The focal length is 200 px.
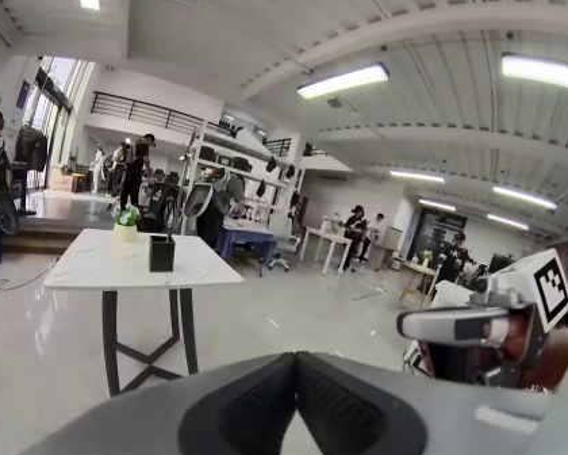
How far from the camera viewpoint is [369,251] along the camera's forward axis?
18.041ft

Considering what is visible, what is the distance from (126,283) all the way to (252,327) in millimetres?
1362

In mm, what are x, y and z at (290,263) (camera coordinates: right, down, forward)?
(121, 710, 3984)

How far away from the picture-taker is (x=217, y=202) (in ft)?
7.490

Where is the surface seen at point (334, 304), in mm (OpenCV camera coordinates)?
(692, 1028, 2580)

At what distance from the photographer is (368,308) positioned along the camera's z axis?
8.888ft

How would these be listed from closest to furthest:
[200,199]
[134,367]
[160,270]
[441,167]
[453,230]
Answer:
1. [160,270]
2. [134,367]
3. [200,199]
4. [441,167]
5. [453,230]

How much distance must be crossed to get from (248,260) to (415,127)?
11.656 ft

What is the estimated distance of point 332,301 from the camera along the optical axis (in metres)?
2.666

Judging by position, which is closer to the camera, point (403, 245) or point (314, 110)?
point (314, 110)

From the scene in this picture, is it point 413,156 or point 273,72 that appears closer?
point 273,72

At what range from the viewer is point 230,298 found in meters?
2.065

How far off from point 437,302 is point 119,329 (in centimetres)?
262.0

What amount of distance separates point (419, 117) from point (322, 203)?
12.315 ft

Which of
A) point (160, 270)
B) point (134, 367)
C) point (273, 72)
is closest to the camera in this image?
point (160, 270)

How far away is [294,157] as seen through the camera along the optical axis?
14.023 ft

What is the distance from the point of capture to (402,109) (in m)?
2.540

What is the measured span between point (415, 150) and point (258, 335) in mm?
4367

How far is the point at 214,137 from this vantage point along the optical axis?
287.2 centimetres

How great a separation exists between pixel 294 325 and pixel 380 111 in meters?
3.267

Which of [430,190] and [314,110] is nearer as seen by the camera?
[314,110]

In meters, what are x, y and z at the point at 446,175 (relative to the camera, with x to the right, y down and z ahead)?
(3.683, -1.290, 3.913)

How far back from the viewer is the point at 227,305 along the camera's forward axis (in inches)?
75.19
